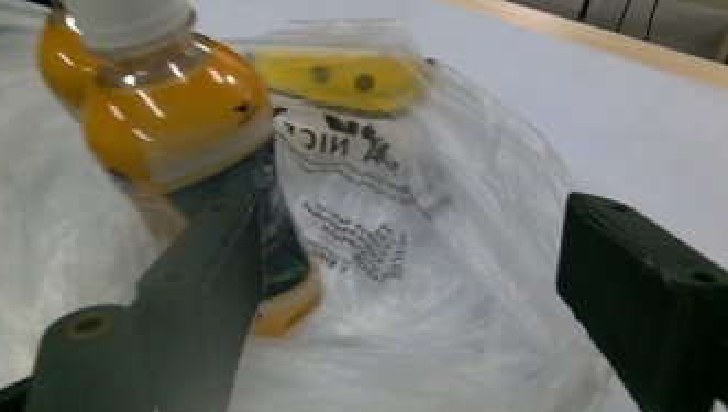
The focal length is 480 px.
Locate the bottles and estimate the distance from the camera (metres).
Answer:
[179, 128], 0.141 metres

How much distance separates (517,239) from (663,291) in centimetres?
17.3

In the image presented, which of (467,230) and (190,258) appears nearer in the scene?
(190,258)

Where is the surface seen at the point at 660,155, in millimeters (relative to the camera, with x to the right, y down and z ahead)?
(181, -31, 287)

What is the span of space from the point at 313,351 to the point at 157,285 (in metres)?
0.151

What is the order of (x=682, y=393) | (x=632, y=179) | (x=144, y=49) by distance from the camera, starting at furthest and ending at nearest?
(x=632, y=179)
(x=144, y=49)
(x=682, y=393)

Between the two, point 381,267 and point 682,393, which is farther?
point 381,267

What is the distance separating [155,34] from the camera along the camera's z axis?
0.429 ft

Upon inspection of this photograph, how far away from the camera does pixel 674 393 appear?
7.1 centimetres

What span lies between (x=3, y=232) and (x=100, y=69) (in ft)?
0.685

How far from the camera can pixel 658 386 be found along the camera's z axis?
0.236 ft

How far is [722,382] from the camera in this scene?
0.069 meters

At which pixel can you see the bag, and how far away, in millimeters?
[432, 250], 240 millimeters

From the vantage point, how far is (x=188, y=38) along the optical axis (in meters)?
0.140

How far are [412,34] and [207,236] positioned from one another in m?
0.375

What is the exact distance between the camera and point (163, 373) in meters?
0.071

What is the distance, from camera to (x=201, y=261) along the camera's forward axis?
0.074m

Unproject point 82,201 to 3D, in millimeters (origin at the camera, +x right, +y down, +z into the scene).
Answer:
(-176, -3, 299)

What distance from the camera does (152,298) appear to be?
2.65 inches

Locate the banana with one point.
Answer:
(344, 80)
